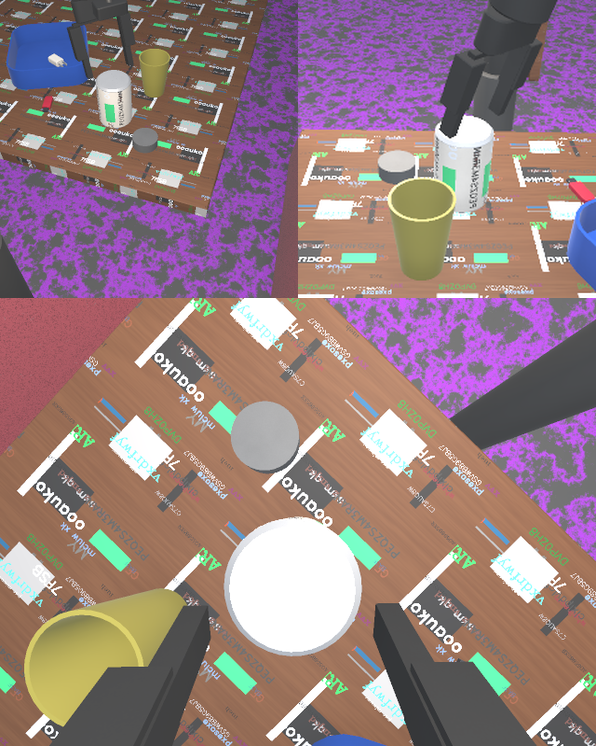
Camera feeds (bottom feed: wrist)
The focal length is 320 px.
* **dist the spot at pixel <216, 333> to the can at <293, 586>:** 9.2 inches.
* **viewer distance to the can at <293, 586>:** 6.6 inches.
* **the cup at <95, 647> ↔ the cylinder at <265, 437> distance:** 7.9 inches.
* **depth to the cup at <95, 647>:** 9.2 inches.
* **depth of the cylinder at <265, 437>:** 10.0 inches.
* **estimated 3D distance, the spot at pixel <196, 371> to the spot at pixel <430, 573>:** 10.5 inches.
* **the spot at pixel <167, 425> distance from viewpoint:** 11.0 inches.
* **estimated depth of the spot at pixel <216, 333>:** 10.8 inches.
